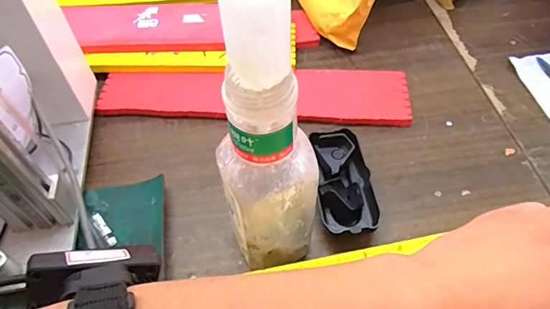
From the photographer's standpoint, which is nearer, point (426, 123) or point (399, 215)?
point (399, 215)

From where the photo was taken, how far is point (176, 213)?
39.4 cm

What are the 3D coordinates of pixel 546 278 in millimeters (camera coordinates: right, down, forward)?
(145, 66, 219)

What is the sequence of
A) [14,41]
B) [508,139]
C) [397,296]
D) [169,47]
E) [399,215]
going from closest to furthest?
[397,296]
[14,41]
[399,215]
[508,139]
[169,47]

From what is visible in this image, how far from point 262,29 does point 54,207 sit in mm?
263

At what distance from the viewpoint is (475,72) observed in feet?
1.62

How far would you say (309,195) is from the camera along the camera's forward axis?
27.5cm

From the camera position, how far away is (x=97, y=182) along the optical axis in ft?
1.37

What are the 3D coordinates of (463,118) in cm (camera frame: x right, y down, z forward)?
(20.6, -4.0, 45.1)

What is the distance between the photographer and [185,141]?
44.6 centimetres

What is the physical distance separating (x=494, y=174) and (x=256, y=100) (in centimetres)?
30.7

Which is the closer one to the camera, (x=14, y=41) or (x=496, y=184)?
(x=14, y=41)

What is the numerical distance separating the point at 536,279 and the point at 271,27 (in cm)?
19.1

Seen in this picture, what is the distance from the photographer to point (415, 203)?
39.1 centimetres

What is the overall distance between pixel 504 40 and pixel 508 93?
9.6 cm

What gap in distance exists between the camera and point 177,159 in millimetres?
429

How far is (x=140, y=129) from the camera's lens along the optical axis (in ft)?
1.50

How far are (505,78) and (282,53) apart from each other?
398mm

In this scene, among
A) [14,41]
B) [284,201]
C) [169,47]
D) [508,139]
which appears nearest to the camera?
[284,201]

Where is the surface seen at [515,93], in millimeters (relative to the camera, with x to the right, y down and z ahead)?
(274, -70, 470)

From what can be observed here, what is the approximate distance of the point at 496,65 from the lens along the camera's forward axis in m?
0.50

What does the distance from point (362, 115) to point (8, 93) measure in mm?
329
